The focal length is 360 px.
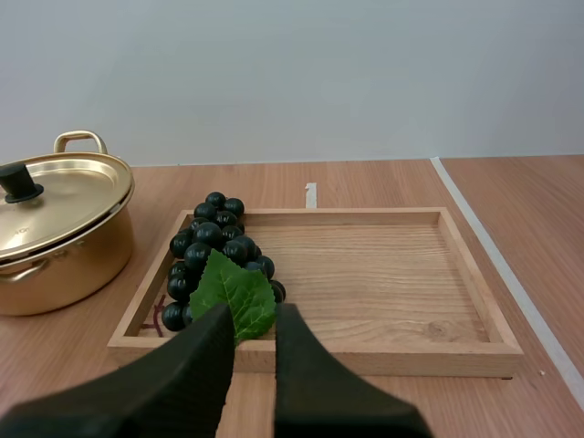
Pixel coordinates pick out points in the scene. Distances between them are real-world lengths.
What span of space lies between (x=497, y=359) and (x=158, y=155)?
0.45 meters

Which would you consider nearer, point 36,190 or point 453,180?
point 36,190

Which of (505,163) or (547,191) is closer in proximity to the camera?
(547,191)

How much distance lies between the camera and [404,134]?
453 millimetres

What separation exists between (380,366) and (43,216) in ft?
0.88

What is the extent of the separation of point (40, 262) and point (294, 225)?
207mm

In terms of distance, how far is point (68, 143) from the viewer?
0.48 m

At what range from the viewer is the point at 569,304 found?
0.27 m

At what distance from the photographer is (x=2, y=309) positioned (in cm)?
27.0

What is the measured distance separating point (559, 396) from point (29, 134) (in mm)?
628

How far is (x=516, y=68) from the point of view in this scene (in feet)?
1.32

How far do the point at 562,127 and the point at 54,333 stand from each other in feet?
1.92

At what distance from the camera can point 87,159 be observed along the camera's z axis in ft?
1.15

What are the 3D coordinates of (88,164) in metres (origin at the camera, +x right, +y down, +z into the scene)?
(-0.203, -0.057, 0.348)

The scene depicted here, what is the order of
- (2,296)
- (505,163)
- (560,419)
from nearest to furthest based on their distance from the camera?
(560,419)
(2,296)
(505,163)

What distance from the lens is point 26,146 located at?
49.0 cm

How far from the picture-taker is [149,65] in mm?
418

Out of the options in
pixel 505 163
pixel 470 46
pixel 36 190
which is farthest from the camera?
pixel 505 163

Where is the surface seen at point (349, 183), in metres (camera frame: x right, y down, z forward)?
(0.067, -0.047, 0.429)

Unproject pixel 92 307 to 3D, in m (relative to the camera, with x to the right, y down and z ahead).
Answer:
(-0.166, 0.070, 0.289)

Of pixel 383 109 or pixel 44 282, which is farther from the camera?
pixel 383 109

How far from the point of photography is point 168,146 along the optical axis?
0.48 metres

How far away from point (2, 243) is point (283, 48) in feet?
1.07
